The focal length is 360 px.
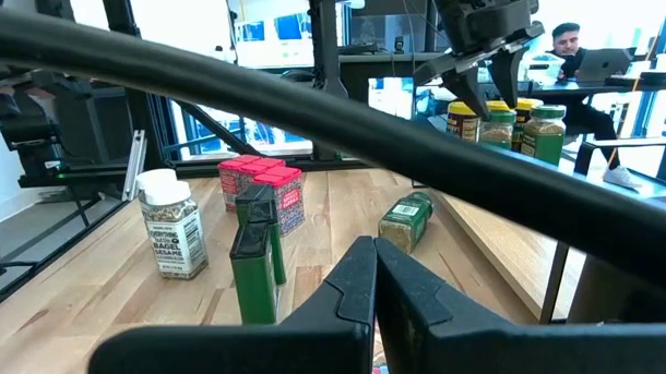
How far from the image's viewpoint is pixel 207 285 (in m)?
0.399

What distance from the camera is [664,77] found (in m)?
2.006

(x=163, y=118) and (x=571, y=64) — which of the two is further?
(x=571, y=64)

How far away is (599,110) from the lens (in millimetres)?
2100

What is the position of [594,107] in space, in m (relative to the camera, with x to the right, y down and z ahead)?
(1.577, -0.481, 2.105)

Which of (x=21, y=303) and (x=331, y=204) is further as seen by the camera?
(x=331, y=204)

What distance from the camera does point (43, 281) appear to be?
1.382ft

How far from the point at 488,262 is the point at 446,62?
0.819 ft

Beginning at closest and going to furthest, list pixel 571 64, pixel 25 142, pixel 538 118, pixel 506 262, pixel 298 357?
pixel 298 357 < pixel 506 262 < pixel 538 118 < pixel 25 142 < pixel 571 64

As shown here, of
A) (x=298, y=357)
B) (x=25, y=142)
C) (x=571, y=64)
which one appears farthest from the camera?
(x=571, y=64)

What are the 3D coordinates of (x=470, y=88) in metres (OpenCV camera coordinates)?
(0.178, -0.128, 0.460)

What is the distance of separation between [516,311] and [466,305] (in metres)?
0.321

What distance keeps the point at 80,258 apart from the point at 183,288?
0.602 ft

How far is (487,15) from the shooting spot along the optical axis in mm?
416

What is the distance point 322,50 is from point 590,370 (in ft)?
2.221

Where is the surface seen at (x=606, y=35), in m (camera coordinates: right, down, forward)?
(1.923, -1.067, 2.459)

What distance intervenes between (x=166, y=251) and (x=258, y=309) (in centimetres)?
21.3

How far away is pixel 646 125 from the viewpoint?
88.99 inches

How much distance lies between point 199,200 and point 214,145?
0.249 m

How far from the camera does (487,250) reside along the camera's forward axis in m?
0.386

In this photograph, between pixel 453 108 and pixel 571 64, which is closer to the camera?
pixel 453 108

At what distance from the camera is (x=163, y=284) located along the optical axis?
404 millimetres

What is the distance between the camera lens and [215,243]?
1.602 ft
